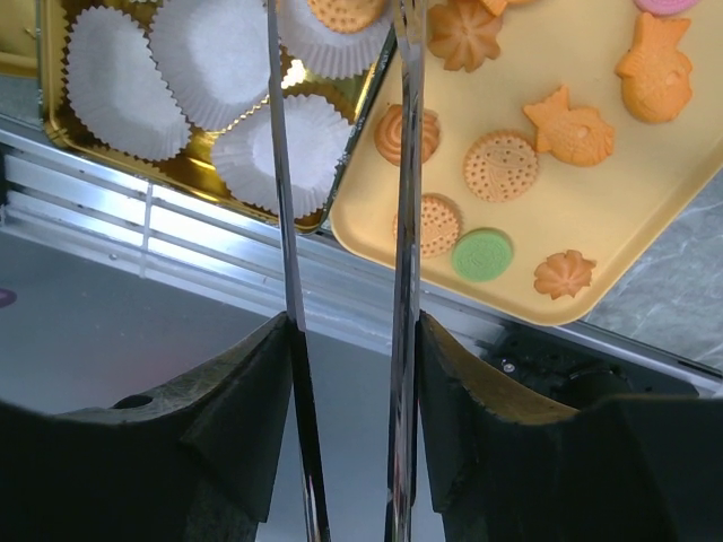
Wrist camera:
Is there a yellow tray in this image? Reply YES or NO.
YES
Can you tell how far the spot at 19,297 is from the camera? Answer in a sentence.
The depth is 38.7cm.
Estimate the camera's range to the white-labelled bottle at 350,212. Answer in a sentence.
I can't tell, because I don't see any white-labelled bottle.
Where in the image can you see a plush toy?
This image doesn't seem to have a plush toy in it.
